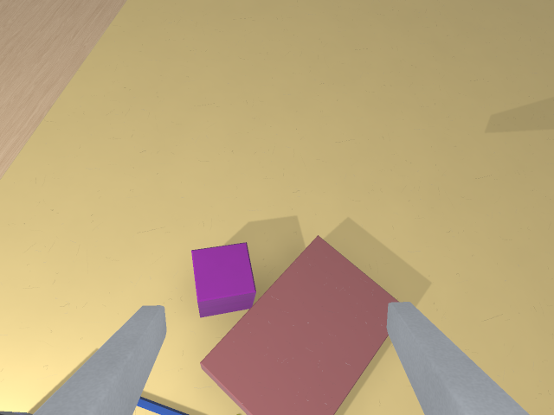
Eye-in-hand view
### I need the approach-axis distance from the fingertips to the block at (x=223, y=279).
19.6 centimetres

### I need the approach-axis distance from the fingertips to the box at (x=303, y=338).
18.3 centimetres

### I need the approach-axis distance from the fingertips to pixel (x=505, y=228).
33.7 centimetres

### I need the approach-axis distance from the fingertips to the pencil at (x=157, y=407).
16.1 centimetres

### I need the approach-axis distance from the fingertips to pixel (x=88, y=324).
20.8 centimetres

### I need the approach-axis distance from the fingertips to pixel (x=156, y=398).
17.1 centimetres

### The pencil at (x=157, y=407): how far above or below the gripper axis, as the wrist camera sees it?
Down: 18.1 centimetres

